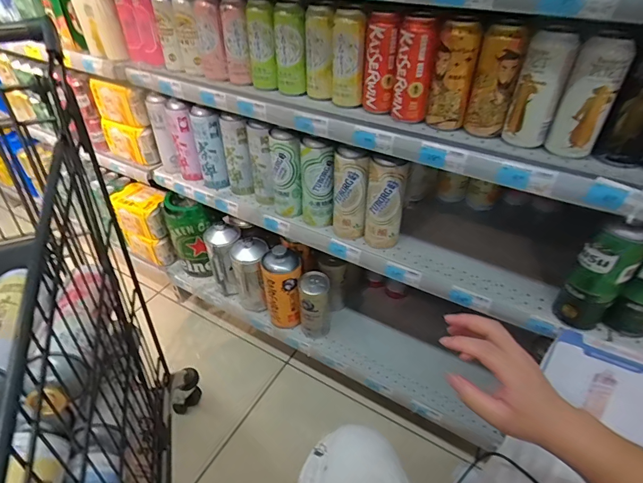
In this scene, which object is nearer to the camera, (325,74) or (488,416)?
(488,416)

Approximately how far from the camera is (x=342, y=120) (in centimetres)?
75.7

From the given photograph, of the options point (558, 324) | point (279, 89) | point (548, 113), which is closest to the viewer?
point (548, 113)

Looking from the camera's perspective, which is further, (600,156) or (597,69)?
(600,156)

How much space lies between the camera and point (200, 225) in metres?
1.210

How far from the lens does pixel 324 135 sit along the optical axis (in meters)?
0.802

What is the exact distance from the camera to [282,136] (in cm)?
88.6

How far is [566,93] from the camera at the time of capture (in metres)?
0.541

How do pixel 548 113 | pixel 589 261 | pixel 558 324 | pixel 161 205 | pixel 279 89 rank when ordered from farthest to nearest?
pixel 161 205 > pixel 279 89 > pixel 558 324 > pixel 589 261 > pixel 548 113

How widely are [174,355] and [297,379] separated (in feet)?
1.594

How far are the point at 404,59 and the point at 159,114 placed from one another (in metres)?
0.721

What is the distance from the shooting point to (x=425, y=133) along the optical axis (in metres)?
0.679

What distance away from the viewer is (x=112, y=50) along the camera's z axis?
1.043 metres

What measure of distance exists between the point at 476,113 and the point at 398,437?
919 mm

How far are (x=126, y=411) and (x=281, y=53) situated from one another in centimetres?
68.4

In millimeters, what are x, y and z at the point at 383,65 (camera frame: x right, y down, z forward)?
(108, -308, 692)

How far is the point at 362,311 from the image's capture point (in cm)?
128.8

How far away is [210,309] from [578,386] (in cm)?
115.9

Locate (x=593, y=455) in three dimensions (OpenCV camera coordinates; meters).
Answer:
(0.252, 0.198, 0.367)

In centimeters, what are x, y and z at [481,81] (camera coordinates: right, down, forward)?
(24.6, -24.6, 60.8)

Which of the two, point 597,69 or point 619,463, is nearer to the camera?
point 619,463

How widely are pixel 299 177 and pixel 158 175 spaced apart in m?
0.517

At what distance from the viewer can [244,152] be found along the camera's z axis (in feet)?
3.293
